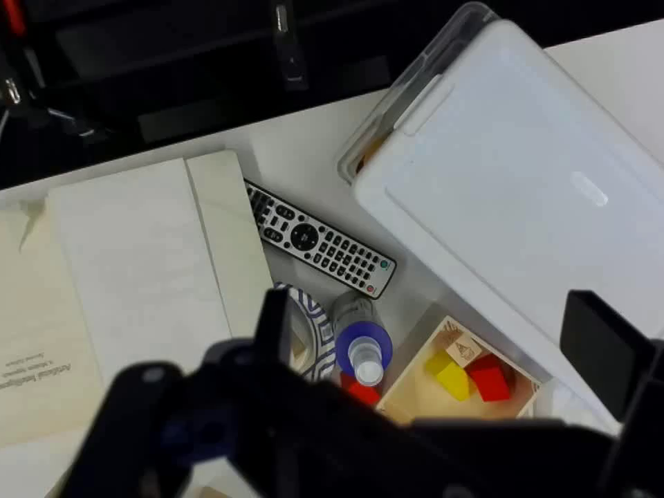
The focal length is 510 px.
- Along the viewing direction, how far away is point (572, 229)?
- 17.6 inches
- How far are point (416, 240) and point (572, 229) from each other?
- 5.4 inches
- Compute the norm of the vector from point (584, 365) to point (335, 389).
- 3.5 inches
- How far from point (602, 296) is point (541, 306)?
- 2.2 inches
- Range to point (584, 365)?
- 5.8 inches
- Checking: how far is point (254, 279) from my camera right now?
- 21.6 inches
- Distance of point (602, 296) from the lens?
- 18.0 inches
- At what distance from the camera does point (335, 389) appear?
- 3.8 inches
